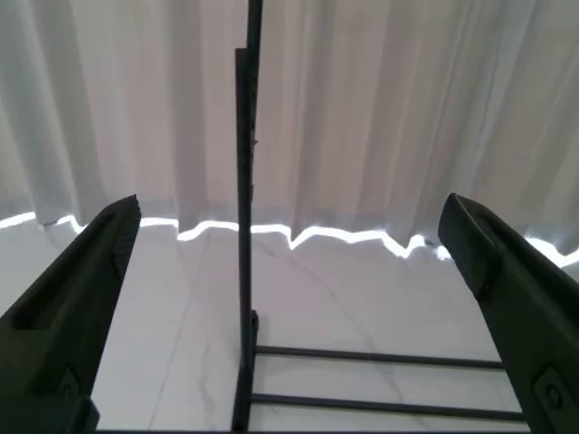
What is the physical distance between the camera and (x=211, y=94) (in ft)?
4.16

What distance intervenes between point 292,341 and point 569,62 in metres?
1.15

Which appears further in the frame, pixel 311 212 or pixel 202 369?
pixel 311 212

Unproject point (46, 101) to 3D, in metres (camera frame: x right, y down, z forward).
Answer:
(-0.785, -0.373, 1.213)

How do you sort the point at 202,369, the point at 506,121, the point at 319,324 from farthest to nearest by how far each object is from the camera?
the point at 506,121 → the point at 319,324 → the point at 202,369

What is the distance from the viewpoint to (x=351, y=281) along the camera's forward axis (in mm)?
1317

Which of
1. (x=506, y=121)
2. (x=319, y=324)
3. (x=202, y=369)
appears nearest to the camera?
(x=202, y=369)

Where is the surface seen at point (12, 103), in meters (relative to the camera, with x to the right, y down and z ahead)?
(-0.891, -0.368, 1.198)

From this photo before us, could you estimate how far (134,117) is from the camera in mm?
1278

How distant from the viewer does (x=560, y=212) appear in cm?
148.0

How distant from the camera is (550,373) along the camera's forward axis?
5.62 inches

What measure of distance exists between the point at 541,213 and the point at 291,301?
3.239ft

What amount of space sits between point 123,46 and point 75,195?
549 mm

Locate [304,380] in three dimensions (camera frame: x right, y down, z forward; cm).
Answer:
(3.7, 40.3, 97.4)

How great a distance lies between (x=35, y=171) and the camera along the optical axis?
1314 millimetres

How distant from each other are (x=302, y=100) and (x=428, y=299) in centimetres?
74.2

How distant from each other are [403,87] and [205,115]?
63.9cm

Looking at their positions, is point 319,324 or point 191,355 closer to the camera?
point 191,355

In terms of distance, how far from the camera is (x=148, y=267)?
4.212 feet

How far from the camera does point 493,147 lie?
1.35 metres

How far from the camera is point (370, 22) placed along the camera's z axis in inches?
45.69

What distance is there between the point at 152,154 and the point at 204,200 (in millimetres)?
249

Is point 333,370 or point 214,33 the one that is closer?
point 333,370
